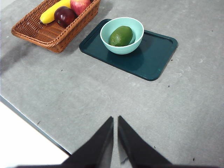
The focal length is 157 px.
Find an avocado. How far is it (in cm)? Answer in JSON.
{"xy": [121, 36], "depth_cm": 42.3}
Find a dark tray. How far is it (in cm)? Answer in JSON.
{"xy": [154, 56], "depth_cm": 44.4}
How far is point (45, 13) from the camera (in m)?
0.53
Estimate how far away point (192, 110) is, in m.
0.35
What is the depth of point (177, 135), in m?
0.33
